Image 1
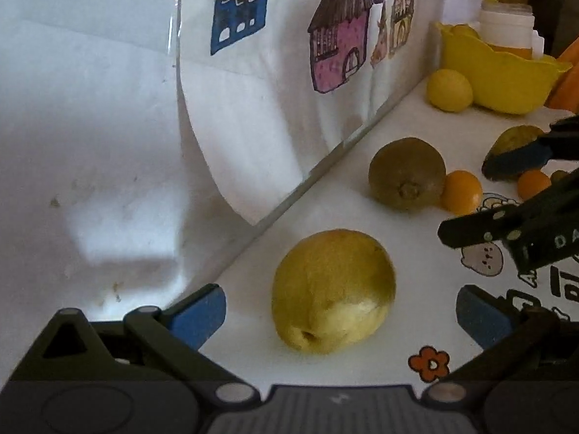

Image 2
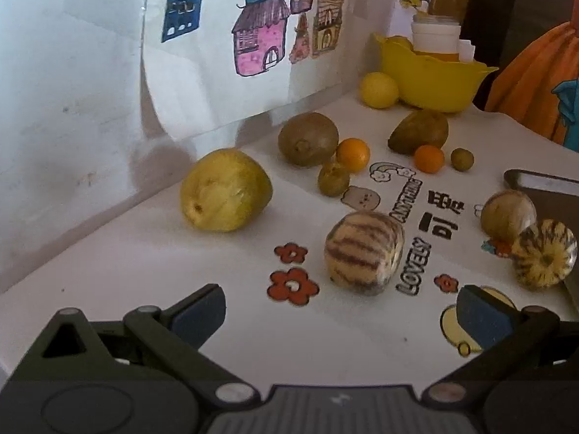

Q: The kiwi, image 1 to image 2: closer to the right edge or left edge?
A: left edge
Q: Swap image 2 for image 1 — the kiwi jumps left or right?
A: right
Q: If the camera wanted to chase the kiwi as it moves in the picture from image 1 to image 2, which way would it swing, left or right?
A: left
